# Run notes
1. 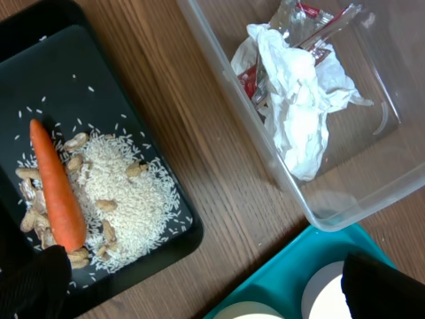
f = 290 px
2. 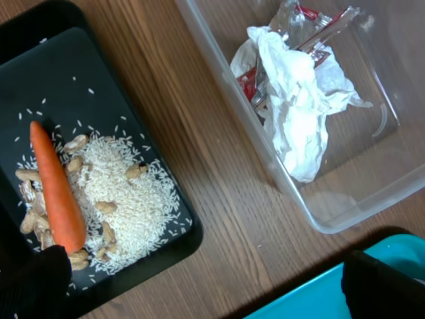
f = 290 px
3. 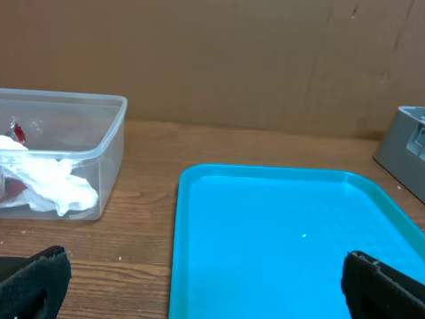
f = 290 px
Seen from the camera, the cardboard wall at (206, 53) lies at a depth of 21.4 inches.
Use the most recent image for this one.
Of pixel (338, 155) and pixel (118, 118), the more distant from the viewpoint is pixel (338, 155).
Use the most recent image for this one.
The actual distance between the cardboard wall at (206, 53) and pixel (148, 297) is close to 17.2 inches.
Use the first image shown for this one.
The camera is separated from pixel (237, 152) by 12.4 inches.
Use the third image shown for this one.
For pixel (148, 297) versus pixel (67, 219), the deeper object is pixel (67, 219).
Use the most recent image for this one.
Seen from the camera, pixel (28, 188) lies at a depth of 12.6 inches.
